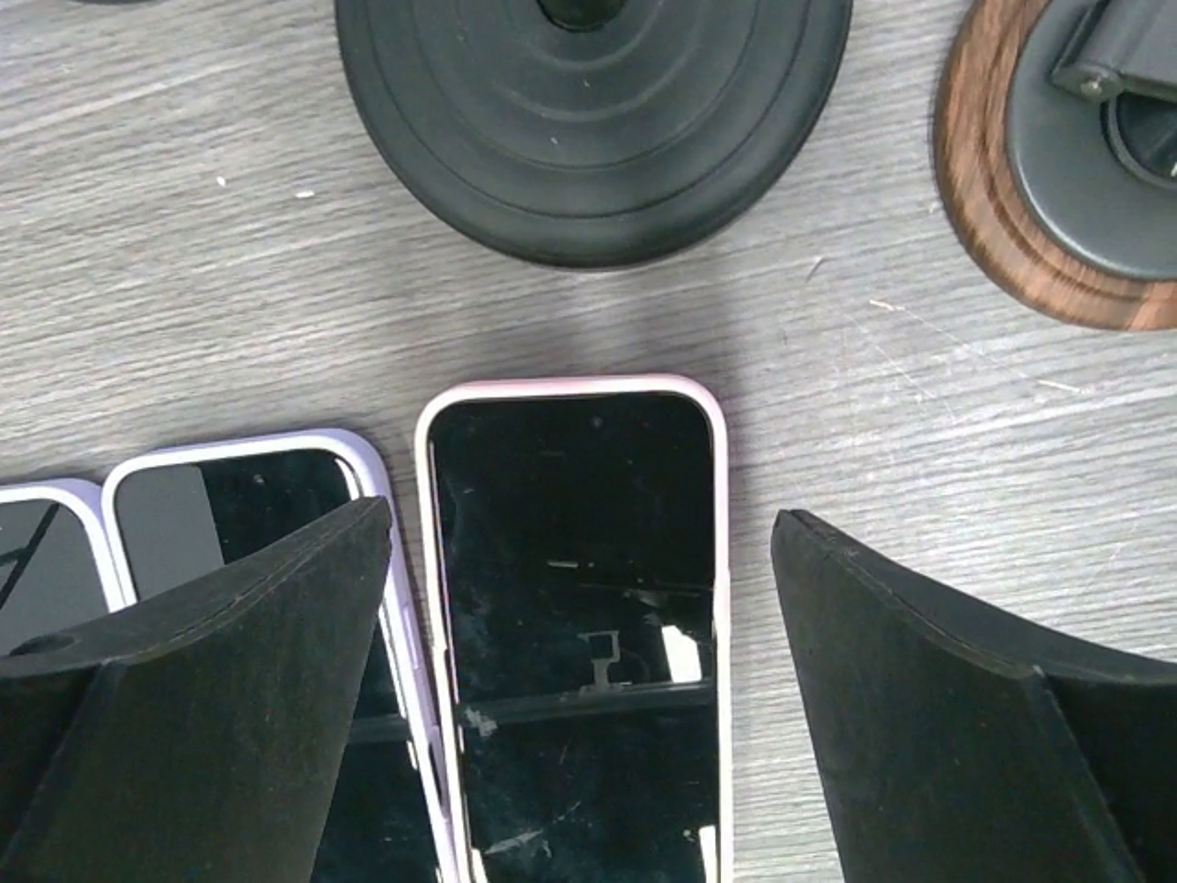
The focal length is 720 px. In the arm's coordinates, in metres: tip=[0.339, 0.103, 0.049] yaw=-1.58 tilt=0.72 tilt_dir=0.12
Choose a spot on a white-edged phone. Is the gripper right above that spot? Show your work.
White-edged phone: pixel (574, 495)
Going straight down, the gripper lands at: (591, 500)
Error right in the image ≈ -0.004 m
Error up in the image ≈ 0.001 m
Image right, in the arm's axes = (cos(yaw), sin(yaw)) = (cos(-1.58), sin(-1.58)) = (-0.009, -1.000)
Image up, in the arm's axes = (-sin(yaw), cos(yaw)) = (1.000, -0.009)
Move = error right × image right + error up × image up = -0.004 × (-0.009, -1.000) + 0.001 × (1.000, -0.009) = (0.001, 0.004) m
Goal = tip + move = (0.339, 0.103) + (0.001, 0.004) = (0.340, 0.107) m
Distance to move = √(0.001² + 0.004²) = 0.004 m
Lined up (within 0.02 m)? 0.004 < 0.02, so yes
